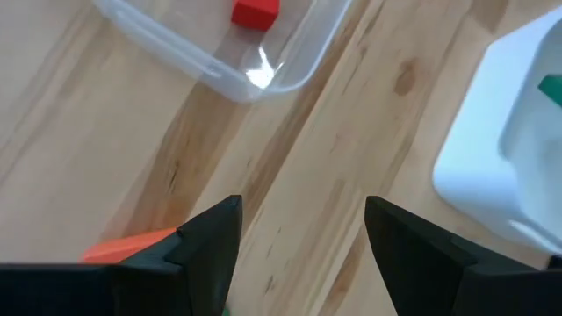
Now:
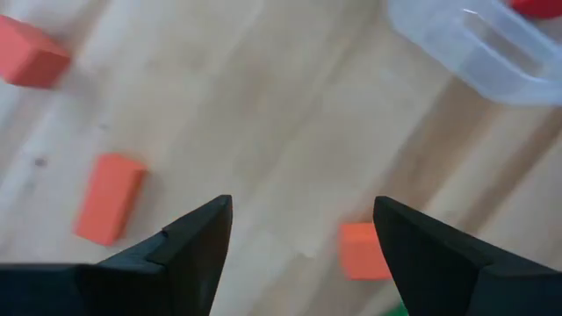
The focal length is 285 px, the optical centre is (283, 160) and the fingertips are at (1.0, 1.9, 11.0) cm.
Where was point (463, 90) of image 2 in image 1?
[209, 96]
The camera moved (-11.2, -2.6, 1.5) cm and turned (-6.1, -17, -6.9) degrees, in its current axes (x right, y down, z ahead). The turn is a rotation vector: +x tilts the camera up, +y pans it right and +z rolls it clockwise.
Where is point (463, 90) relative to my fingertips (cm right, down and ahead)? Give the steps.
Same point in image 1: (209, 96)
Lens distortion: small
Corrected for the turn = (209, 96) rotated by (6.1, 17, 6.9) degrees = (304, 62)
Parallax in x = 304 − 463 = -159 px
Pixels from centre = 304 − 283 = 21 px
Depth = (focal length × move right − pixels from centre × move ahead) ÷ parallax = (285 × (-11.2) − 21 × 1.5) ÷ (-159) = (-3192 − 31.5) ÷ (-159) = -3223.5 ÷ (-159) = 20.3 cm
Right of the camera ≈ 13.0 cm
Down from the camera ≈ -5.0 cm
From the fingertips = (right, down, depth) − fingertips = (13.0, -5.0, 20.3) − (1.0, 1.9, 11.0) = (12.0, -6.9, 9.3) cm
Would the fingertips close on that exact spot? no
